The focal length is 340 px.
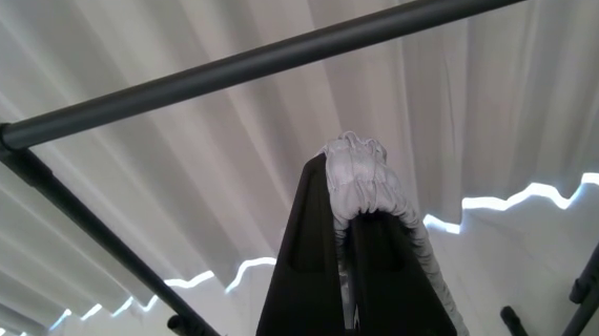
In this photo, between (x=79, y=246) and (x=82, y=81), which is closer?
(x=82, y=81)

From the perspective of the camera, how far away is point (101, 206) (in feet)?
3.903

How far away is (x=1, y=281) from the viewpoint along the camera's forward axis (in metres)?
1.333

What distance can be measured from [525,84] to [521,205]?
0.538 meters

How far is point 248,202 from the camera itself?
4.036 ft

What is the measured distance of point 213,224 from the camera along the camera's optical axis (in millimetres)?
1295

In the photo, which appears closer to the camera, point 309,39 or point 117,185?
point 309,39

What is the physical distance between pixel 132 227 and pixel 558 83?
152.3 cm

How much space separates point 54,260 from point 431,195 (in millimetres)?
1442

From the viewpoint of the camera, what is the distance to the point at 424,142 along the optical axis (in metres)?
1.118

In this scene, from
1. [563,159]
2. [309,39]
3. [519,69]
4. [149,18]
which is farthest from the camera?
[563,159]

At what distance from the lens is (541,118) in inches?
44.62

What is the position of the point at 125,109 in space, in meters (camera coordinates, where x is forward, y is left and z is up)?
(0.279, 0.140, 0.047)

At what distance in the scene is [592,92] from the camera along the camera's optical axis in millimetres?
1049

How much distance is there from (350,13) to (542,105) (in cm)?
73.9

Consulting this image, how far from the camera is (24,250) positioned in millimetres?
1244

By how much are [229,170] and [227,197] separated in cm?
12.8

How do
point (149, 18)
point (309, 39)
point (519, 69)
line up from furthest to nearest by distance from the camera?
1. point (519, 69)
2. point (149, 18)
3. point (309, 39)

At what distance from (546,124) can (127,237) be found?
1558 millimetres

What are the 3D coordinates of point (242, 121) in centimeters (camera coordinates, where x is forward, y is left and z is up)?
(102.0, 16.6, 13.8)

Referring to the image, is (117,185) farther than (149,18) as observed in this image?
Yes

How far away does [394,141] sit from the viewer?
1.105 meters

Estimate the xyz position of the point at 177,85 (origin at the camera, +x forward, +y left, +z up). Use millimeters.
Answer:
(268, 94, 64)
